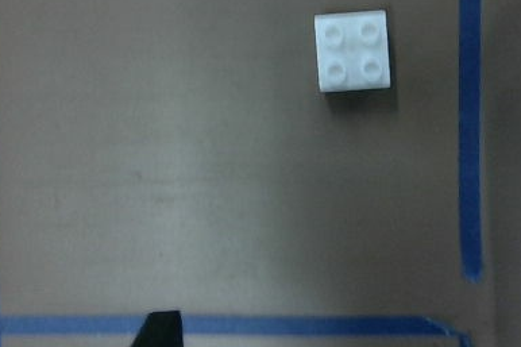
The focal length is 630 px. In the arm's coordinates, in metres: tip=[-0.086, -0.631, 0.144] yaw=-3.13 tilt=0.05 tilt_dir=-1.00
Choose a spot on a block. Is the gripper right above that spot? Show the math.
Block: pixel (350, 38)
Where the gripper would land: (364, 188)
Offset right in the image ≈ -0.005 m
Offset up in the image ≈ 0.072 m
Image right, in the arm's axes = (cos(yaw), sin(yaw)) = (cos(-3.13), sin(-3.13)) = (-1.000, -0.012)
Image up, in the arm's axes = (-sin(yaw), cos(yaw)) = (0.012, -1.000)
Move = offset right × image right + offset up × image up = -0.005 × (-1.000, -0.012) + 0.072 × (0.012, -1.000) = (0.006, -0.072) m
New position = tip + move = (-0.086, -0.631) + (0.006, -0.072) = (-0.080, -0.703) m
Length of the move = √(0.006² + (-0.072)²) = 0.072 m
Lined up (within 0.02 m)? 0.072 ≥ 0.02, so no
